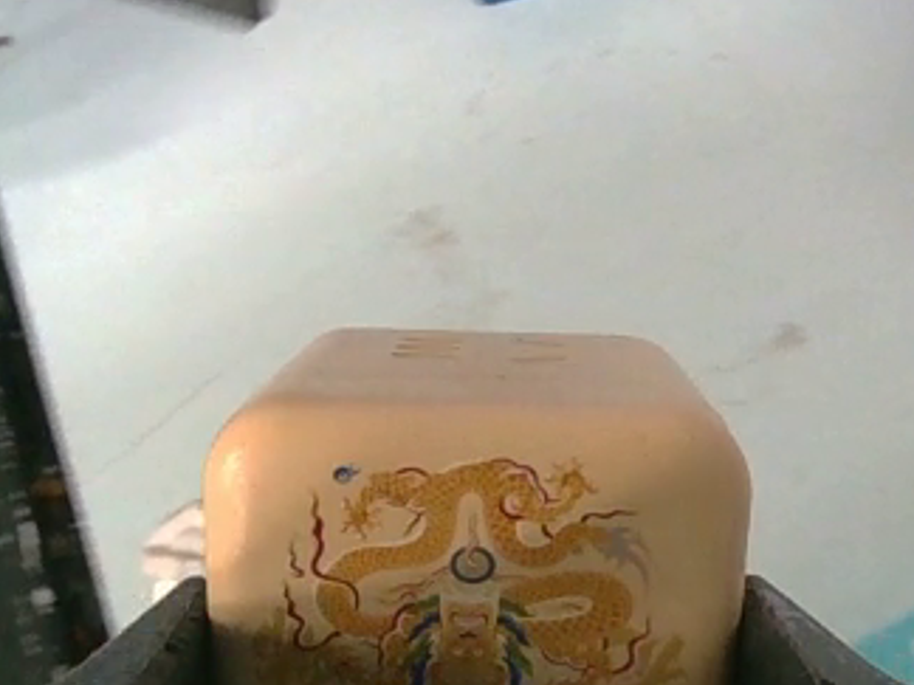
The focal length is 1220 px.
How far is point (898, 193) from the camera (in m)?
0.466
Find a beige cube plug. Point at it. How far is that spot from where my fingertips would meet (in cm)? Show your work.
Where the fingertips would meet: pixel (475, 602), depth ≈ 14.9 cm
Beige cube plug: pixel (475, 483), depth ≈ 12.0 cm
Forward = object depth − fingertip depth = 12.0 − 14.9 = -2.9 cm
Right of the fingertips ≈ 0.0 cm
Down from the fingertips ≈ -1.5 cm
Total distance = √(forward² + right² + down²) = √((-2.9)² + 0.0² + (-1.5)²) = 3.3 cm
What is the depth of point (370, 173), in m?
0.507
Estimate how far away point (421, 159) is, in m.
0.507
